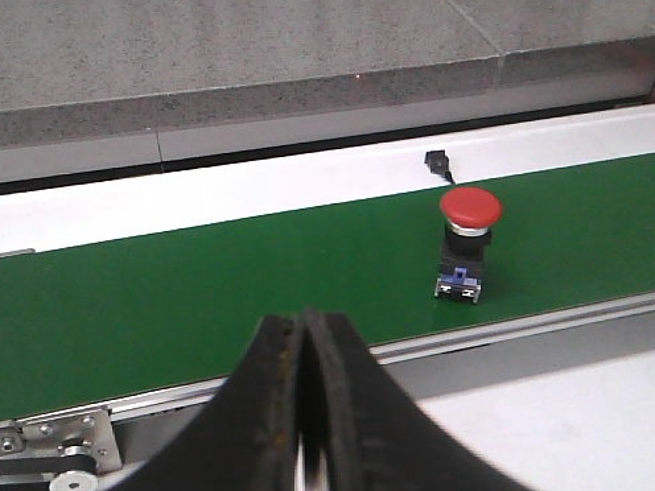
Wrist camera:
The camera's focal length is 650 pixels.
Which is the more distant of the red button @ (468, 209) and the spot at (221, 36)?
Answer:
the spot at (221, 36)
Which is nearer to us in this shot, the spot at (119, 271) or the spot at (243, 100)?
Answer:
the spot at (119, 271)
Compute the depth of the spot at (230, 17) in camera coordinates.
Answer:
75.2 centimetres
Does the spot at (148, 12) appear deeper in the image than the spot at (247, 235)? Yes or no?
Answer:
yes
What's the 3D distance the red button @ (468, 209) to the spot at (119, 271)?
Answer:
25.5 centimetres
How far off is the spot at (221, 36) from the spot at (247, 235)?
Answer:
31.4 centimetres
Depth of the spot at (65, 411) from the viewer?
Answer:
39.0 centimetres
